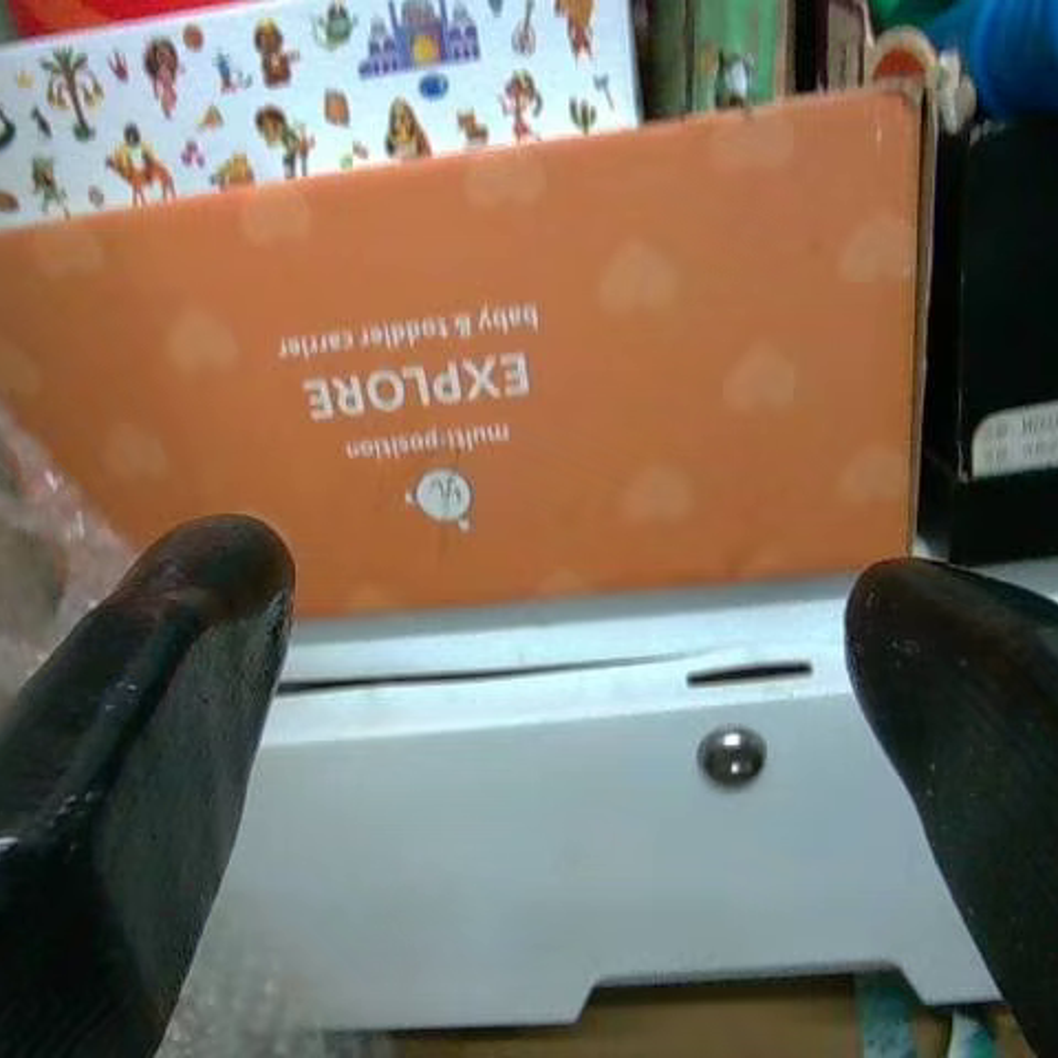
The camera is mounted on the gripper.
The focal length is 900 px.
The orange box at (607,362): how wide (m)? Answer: Probably around 0.131 metres.
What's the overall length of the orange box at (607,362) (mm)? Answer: About 247 millimetres, I think.
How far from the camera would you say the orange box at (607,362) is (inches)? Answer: I'd say 9.8 inches.
